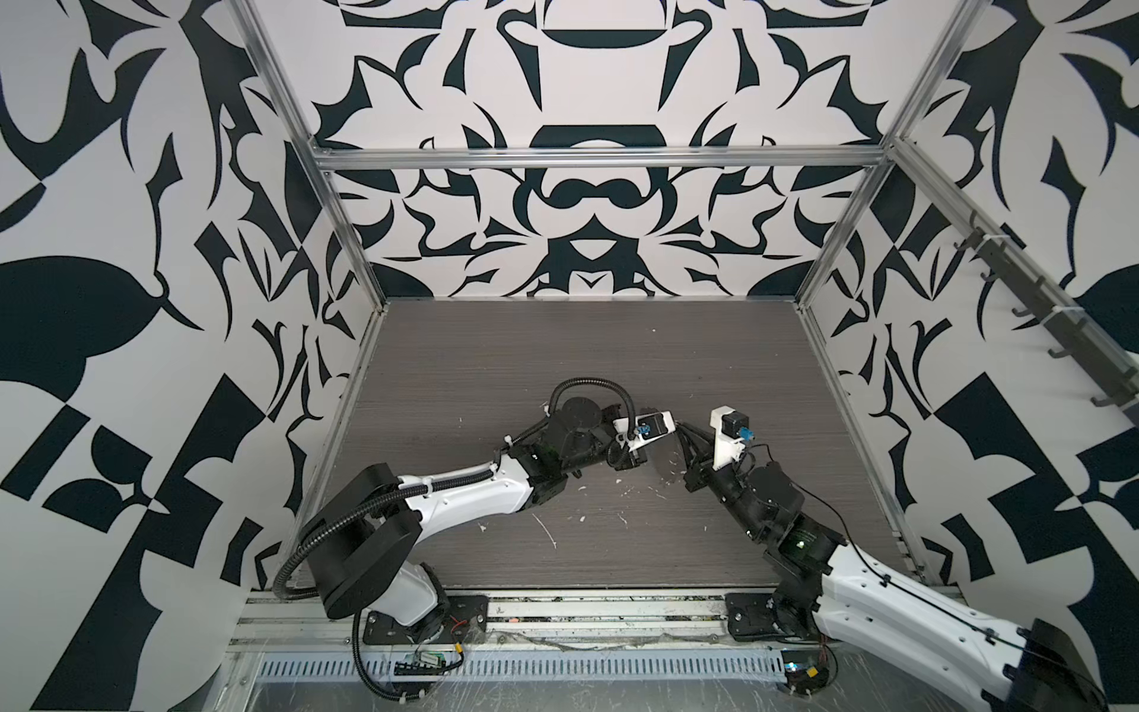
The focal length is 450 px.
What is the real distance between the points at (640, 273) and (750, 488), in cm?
75.1
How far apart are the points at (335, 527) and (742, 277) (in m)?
1.15
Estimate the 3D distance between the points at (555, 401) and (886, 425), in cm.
79.0
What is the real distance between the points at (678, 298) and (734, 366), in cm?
28.4
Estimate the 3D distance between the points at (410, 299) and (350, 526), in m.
0.89
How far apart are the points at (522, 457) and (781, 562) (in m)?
0.37
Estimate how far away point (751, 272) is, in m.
1.23
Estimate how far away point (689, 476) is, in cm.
70.9
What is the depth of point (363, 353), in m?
1.19
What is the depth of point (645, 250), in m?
1.17
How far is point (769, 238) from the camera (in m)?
1.16
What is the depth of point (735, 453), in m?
0.67
